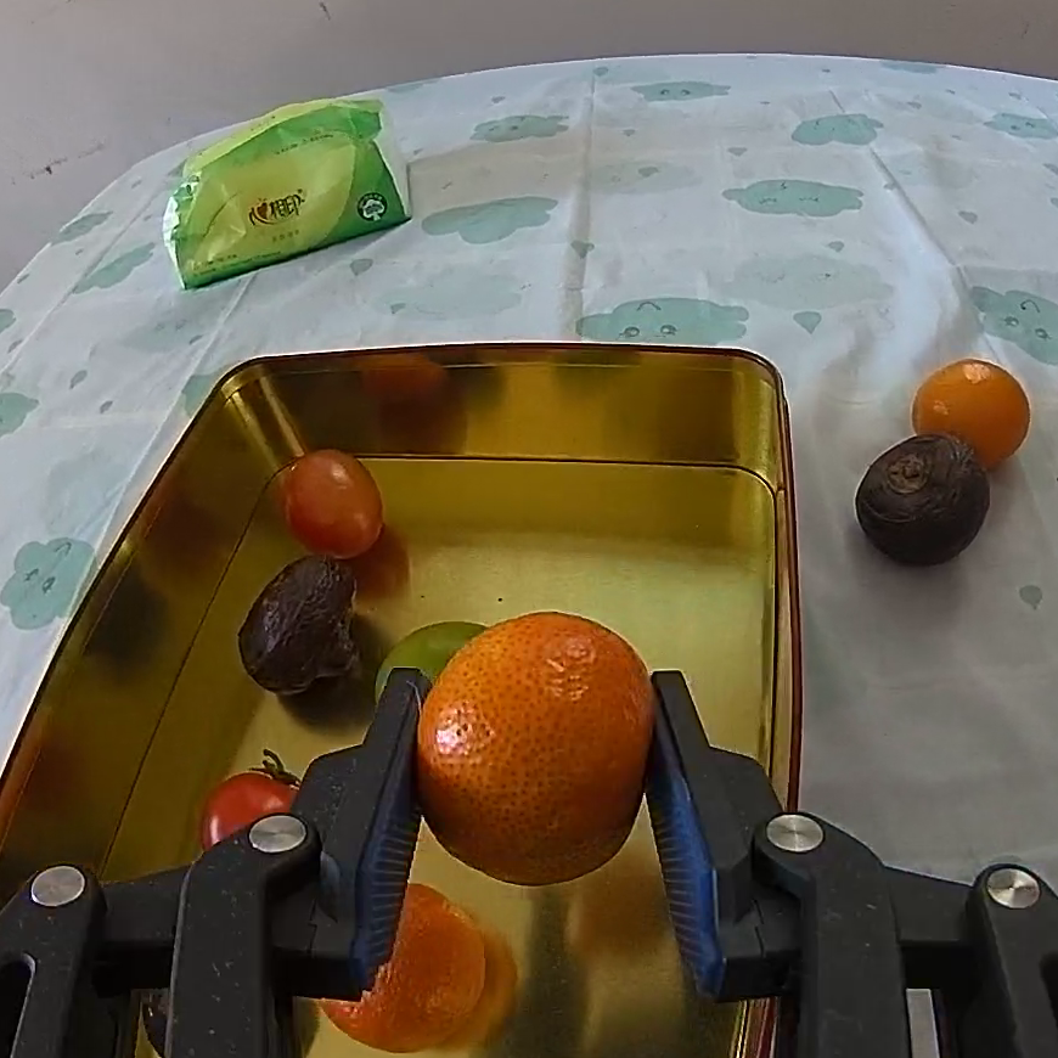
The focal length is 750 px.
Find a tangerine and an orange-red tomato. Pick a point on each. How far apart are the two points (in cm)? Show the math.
Tangerine: at (538, 746), depth ~ 9.3 cm
Orange-red tomato: at (333, 502), depth ~ 21.7 cm
Gap across the image ~ 6.8 cm
Depth gap = 21.7 - 9.3 = 12.4 cm
Straight-line distance = sqrt(gap across the image**2 + depth gap**2) = sqrt(6.8**2 + 12.4**2) = 14.1 cm
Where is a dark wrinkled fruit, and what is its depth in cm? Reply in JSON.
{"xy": [300, 636], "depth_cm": 18.4}
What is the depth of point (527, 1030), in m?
0.137
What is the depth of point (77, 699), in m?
0.168
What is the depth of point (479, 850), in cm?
9.4
